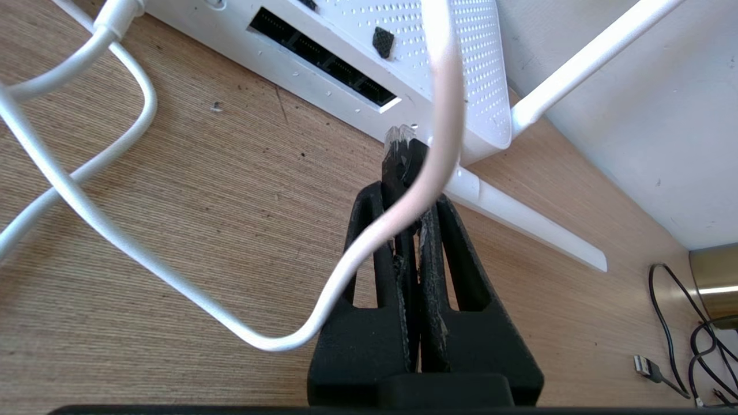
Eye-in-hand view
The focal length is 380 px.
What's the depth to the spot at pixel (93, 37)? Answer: 11 cm.
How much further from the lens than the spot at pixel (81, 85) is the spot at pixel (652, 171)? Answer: 30 cm.
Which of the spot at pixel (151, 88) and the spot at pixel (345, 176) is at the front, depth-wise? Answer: The spot at pixel (151, 88).
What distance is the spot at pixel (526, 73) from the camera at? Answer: 29 cm.
